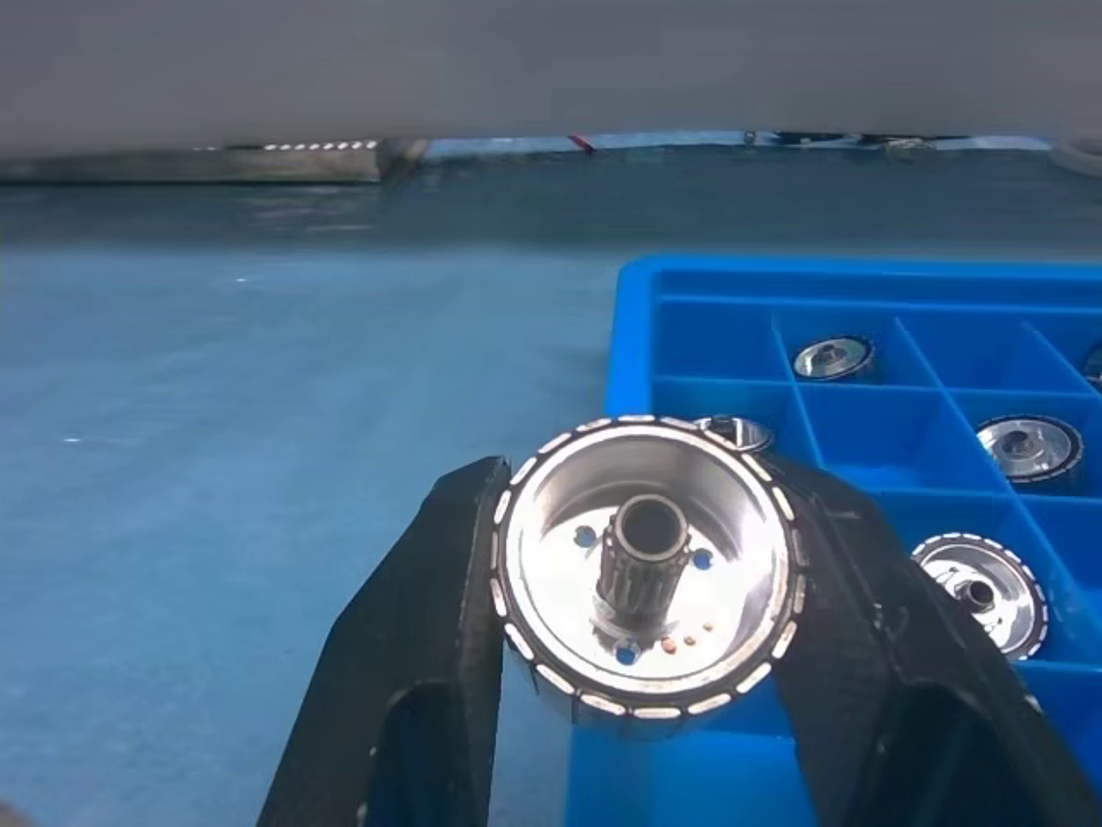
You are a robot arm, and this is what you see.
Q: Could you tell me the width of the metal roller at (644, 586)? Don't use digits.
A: Thirty-seven millimetres.
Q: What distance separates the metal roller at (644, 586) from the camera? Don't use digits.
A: Eighty millimetres.
